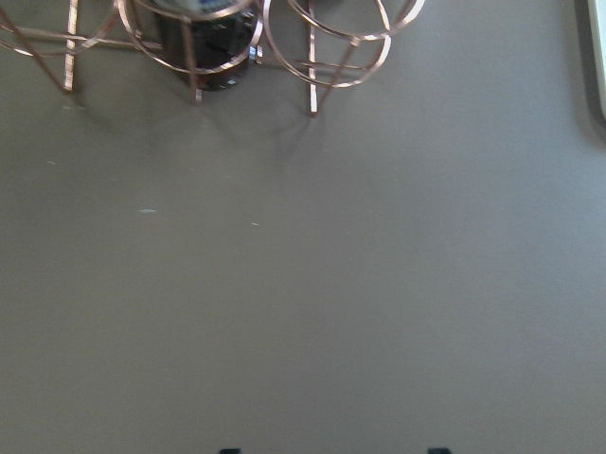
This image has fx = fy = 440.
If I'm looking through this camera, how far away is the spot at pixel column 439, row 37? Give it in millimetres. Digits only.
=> 377
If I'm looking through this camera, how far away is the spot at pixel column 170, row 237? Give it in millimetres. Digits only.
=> 313
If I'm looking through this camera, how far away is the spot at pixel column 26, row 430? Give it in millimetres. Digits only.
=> 281
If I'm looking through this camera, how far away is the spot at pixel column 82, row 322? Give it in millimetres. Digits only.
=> 295
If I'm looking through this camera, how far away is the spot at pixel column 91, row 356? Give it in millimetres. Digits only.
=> 294
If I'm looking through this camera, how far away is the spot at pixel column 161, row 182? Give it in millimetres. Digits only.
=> 316
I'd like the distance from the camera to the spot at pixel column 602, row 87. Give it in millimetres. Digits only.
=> 399
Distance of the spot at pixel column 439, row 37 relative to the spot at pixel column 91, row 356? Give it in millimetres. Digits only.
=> 369
